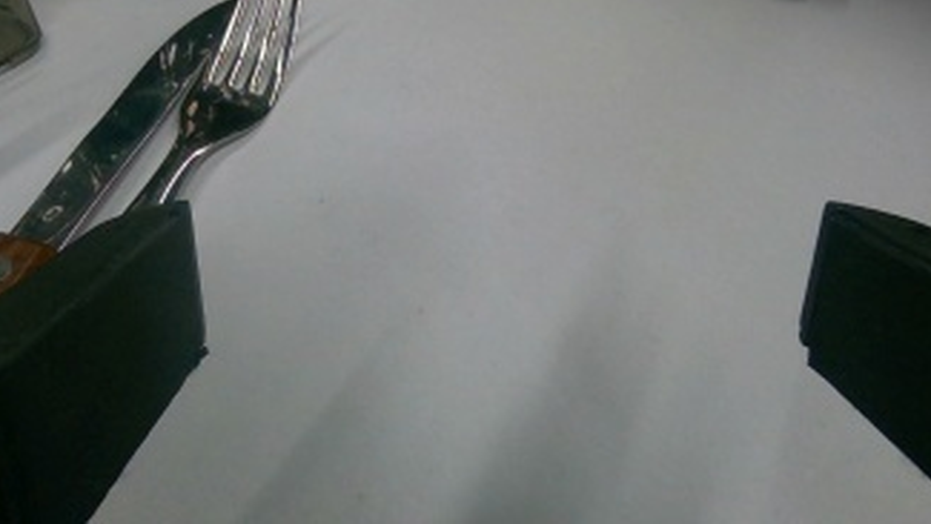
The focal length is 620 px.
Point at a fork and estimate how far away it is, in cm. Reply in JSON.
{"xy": [236, 93], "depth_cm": 18.1}
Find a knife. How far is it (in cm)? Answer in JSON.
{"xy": [21, 250], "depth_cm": 13.1}
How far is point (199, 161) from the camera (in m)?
0.164
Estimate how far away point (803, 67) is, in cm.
23.7
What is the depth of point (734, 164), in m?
0.196
